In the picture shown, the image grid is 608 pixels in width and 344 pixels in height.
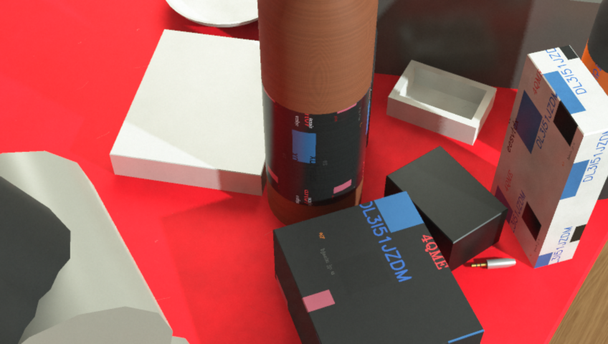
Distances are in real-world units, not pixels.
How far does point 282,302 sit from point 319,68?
8.55 inches

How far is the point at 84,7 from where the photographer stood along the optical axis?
972 millimetres

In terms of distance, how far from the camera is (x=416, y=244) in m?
0.68

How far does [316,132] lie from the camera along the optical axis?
667 millimetres

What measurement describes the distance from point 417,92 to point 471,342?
32.3cm

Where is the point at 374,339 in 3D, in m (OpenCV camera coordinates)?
(0.051, 0.122, 0.621)

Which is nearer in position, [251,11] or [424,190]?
[424,190]

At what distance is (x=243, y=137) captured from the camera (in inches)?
31.61

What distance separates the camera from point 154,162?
2.583 ft

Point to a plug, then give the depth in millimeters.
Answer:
(495, 263), 740 millimeters

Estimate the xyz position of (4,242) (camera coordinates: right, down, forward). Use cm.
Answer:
(-10.3, 2.4, 29.5)

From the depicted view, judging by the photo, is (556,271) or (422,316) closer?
(422,316)

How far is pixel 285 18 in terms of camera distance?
0.59 meters

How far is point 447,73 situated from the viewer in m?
0.87

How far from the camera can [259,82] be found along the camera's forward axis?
0.85m

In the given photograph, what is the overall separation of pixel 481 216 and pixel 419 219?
0.212 feet

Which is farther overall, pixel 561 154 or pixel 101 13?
pixel 101 13

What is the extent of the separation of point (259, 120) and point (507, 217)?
0.25m
